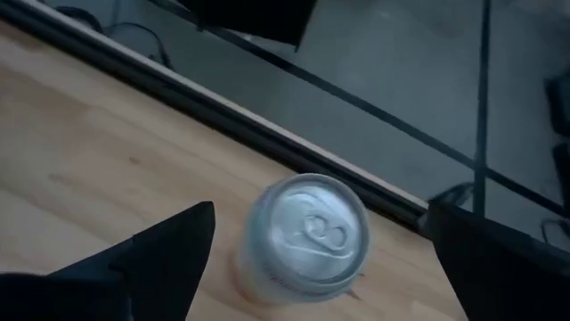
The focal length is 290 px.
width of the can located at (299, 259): 62 mm
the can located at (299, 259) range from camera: 128 mm
